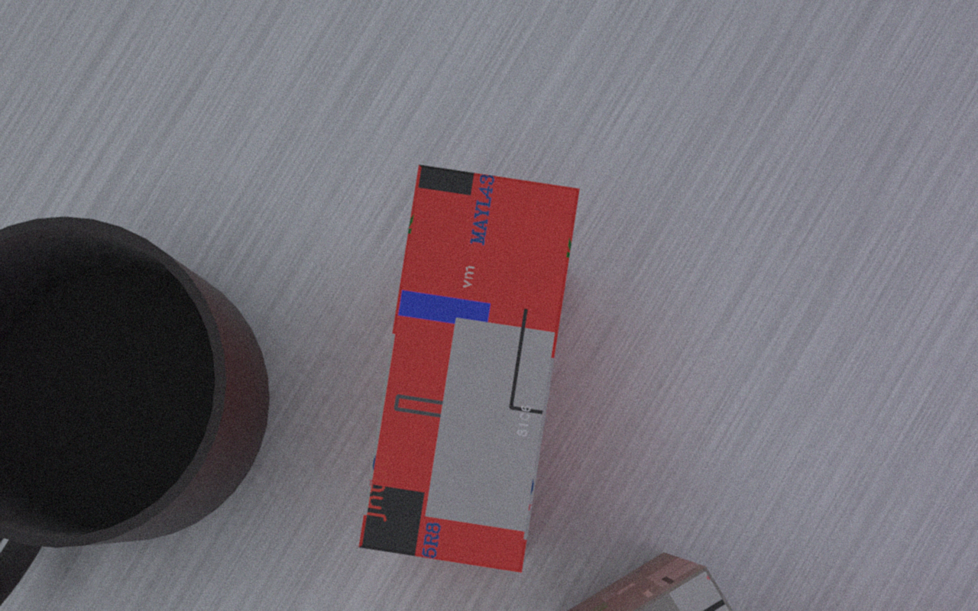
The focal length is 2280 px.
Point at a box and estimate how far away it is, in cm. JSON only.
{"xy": [469, 368], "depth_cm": 53.5}
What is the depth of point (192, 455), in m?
0.71
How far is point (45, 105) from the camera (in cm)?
72.4
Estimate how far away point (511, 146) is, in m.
0.72
